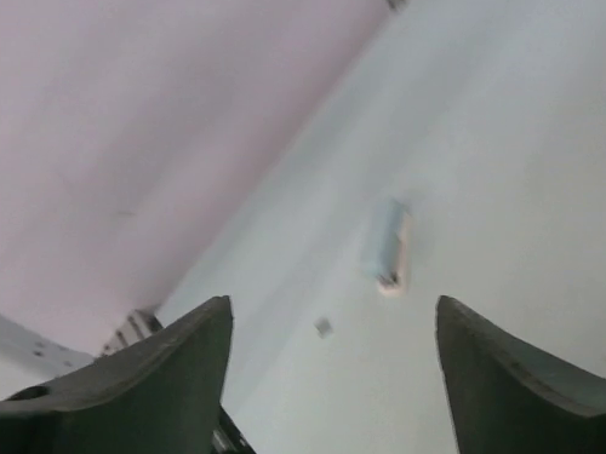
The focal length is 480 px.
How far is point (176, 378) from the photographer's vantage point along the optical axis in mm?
98

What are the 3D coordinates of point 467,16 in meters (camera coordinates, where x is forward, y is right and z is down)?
(0.716, 0.249, -0.319)

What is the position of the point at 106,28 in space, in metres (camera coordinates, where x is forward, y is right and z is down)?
(0.664, -0.262, -0.265)

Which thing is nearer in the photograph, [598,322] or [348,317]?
[598,322]

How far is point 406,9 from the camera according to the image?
0.86m

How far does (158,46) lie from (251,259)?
33.1 cm

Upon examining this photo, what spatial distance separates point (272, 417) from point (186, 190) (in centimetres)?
41.2

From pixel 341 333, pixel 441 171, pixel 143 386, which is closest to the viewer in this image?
pixel 143 386

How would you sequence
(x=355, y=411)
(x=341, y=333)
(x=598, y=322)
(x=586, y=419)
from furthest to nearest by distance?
(x=341, y=333) → (x=355, y=411) → (x=598, y=322) → (x=586, y=419)

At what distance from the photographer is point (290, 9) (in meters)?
0.78

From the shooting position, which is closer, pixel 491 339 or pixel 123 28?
pixel 491 339

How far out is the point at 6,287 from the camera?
68.9 centimetres

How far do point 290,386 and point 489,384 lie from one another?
0.43 m

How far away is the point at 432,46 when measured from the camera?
2.387 ft

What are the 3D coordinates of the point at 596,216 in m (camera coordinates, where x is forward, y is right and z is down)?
(0.393, 0.255, -0.010)

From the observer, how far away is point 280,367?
0.53 metres

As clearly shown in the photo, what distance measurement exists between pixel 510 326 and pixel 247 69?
1.886 ft

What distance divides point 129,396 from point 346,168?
0.62 m

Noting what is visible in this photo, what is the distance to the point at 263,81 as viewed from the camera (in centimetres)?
79.0

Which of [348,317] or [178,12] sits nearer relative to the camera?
[348,317]

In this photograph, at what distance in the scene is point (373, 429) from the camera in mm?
408

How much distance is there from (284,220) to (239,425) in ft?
0.97

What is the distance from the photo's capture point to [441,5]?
783 millimetres
